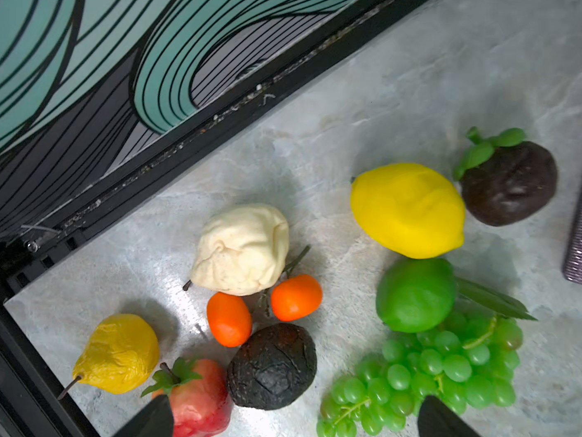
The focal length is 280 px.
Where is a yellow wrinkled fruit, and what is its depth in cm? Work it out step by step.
Location: (120, 354)
Opposite edges: (89, 339), (151, 374)
Size in pixels = sqrt((151 - 89)^2 + (374 - 339)^2) = 71 px
Physical size: about 5.2 cm
Distance = focal length * physical size / size in pixels = 280 * 5.2 / 71 = 20.5 cm
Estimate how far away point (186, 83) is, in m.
0.236
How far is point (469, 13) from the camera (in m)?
0.229
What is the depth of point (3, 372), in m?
0.253
